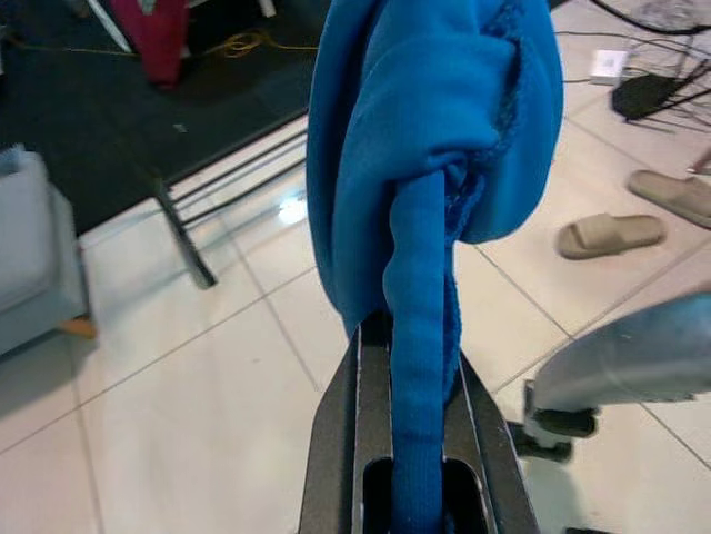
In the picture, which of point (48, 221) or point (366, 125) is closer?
point (366, 125)

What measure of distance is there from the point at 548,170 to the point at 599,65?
152.8 centimetres

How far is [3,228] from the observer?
3.053ft

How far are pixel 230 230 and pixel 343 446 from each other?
4.086 feet

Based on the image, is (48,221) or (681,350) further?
(48,221)

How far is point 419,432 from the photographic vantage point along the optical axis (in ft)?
0.220

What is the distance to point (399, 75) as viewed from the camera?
88mm

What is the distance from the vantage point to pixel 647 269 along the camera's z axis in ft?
3.237

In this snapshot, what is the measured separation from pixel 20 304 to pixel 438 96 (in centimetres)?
107.6

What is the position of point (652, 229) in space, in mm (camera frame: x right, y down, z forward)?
(668, -80, 1007)

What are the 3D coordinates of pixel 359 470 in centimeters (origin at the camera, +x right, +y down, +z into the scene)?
(0.0, 2.9, 6.3)

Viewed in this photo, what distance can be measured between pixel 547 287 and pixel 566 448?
361 mm

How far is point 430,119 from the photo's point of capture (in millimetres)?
84

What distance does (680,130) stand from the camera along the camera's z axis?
46.88 inches

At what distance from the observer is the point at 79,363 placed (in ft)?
3.484

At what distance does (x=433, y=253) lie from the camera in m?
0.076

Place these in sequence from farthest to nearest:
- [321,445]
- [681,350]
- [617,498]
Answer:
[617,498] → [681,350] → [321,445]

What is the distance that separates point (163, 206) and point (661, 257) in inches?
46.51

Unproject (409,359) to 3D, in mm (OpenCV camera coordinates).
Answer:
(8, 15, 71)

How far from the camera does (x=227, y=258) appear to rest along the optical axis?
1.201m

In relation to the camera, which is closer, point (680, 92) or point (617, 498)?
point (617, 498)

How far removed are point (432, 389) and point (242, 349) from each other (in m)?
1.027

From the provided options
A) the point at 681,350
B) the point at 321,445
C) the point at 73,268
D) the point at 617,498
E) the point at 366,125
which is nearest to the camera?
the point at 321,445
